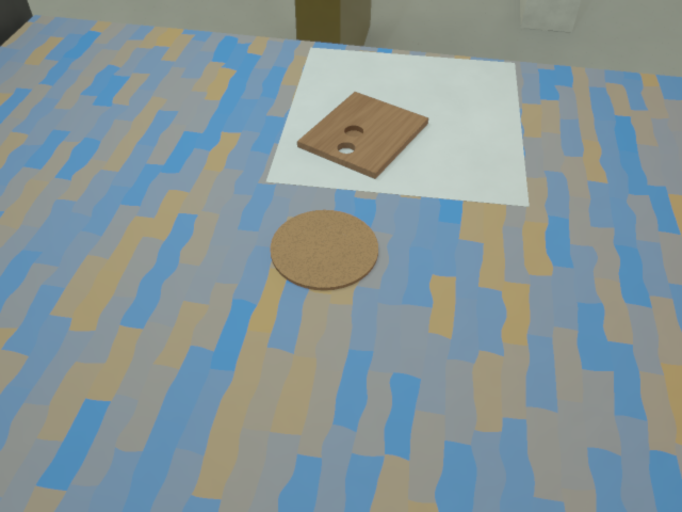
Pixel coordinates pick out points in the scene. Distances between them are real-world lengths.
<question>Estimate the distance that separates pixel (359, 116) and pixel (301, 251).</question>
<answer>8 inches.</answer>
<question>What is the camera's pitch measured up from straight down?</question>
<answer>43°.</answer>
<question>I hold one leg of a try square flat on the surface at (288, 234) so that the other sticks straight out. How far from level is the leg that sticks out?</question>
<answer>90°.</answer>
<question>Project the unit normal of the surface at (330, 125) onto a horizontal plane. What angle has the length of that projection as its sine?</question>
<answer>0°.</answer>
